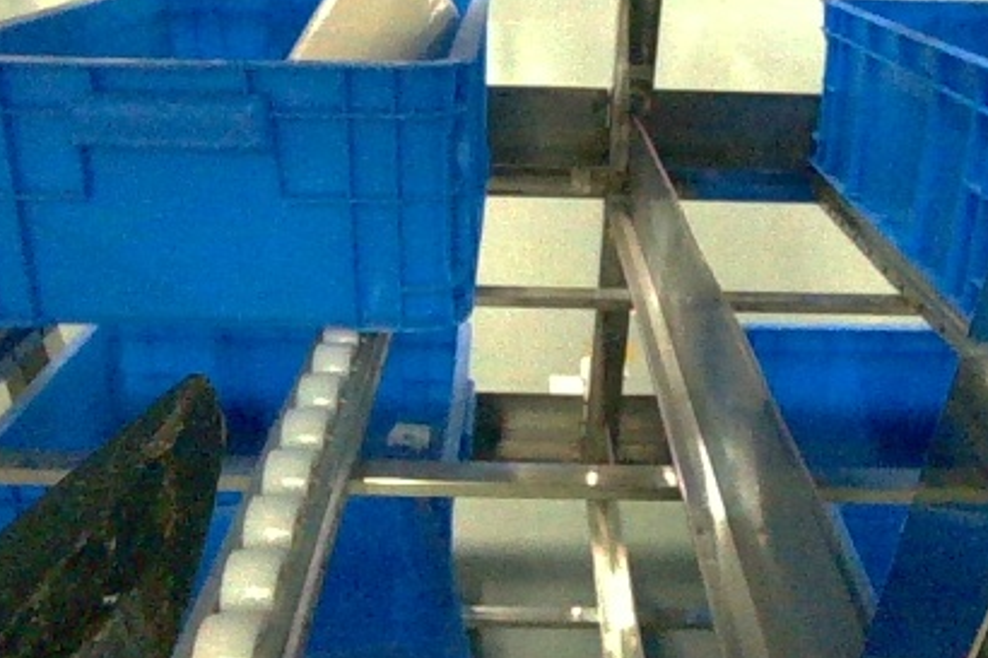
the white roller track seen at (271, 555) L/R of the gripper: Left.
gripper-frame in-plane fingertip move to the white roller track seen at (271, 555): 4.8 inches to the left / 10.4 inches down.
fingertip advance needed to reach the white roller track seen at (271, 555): 7.8 inches.
